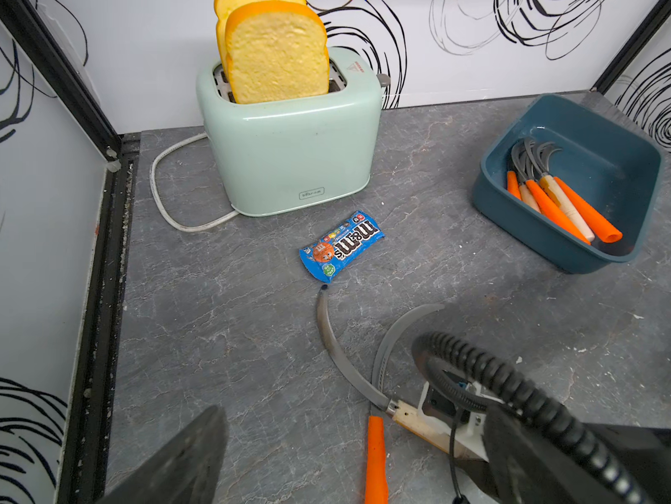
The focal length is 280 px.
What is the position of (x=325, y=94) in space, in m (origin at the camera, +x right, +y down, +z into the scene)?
(-0.011, -0.172, 0.333)

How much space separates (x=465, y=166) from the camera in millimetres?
532

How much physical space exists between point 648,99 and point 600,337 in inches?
27.26

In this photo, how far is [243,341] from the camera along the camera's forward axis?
0.349 meters

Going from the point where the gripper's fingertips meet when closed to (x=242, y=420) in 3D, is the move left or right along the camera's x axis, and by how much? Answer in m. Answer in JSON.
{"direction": "left", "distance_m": 0.105}

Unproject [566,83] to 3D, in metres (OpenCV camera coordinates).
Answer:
(0.621, -0.421, 0.711)

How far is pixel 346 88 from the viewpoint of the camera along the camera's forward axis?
13.57 inches

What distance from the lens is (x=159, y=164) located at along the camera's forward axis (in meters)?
0.487

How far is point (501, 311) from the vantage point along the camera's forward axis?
0.384m

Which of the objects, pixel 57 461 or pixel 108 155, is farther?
pixel 108 155

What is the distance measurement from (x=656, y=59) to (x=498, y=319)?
805 mm

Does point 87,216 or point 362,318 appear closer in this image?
point 362,318

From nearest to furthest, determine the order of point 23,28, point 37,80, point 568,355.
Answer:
point 568,355 < point 23,28 < point 37,80

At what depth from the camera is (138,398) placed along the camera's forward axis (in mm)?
315

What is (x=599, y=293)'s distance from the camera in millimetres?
406

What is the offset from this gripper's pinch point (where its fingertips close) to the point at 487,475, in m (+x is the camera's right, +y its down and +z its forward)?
(0.120, 0.122, 0.128)

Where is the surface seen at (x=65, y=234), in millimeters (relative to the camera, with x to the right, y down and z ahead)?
(-362, -23, 408)

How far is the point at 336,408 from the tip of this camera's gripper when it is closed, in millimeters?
249

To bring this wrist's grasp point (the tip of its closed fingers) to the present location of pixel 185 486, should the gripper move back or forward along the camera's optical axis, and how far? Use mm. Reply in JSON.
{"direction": "back", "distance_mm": 18}

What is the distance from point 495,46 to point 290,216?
58.4 centimetres

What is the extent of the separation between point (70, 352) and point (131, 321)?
0.299 feet

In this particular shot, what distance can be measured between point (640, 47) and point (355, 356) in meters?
0.987

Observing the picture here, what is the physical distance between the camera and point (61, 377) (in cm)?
35.0

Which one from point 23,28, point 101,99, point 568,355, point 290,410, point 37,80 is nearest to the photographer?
point 290,410

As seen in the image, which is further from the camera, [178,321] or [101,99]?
[101,99]

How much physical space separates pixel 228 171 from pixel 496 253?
1.339 ft

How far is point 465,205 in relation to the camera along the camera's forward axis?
0.480 m
